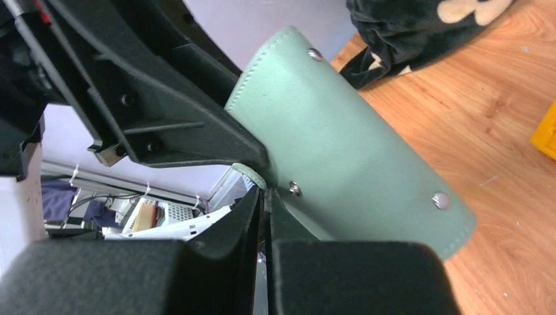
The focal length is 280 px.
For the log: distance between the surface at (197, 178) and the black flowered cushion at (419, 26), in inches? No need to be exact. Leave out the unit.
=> 24
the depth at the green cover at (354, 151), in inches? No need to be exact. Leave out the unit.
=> 4
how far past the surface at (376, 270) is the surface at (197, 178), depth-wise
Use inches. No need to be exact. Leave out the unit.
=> 29
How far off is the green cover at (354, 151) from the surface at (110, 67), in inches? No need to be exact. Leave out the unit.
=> 5
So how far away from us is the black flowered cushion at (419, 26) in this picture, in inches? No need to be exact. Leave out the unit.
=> 15
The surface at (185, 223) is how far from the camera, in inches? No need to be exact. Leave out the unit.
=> 16
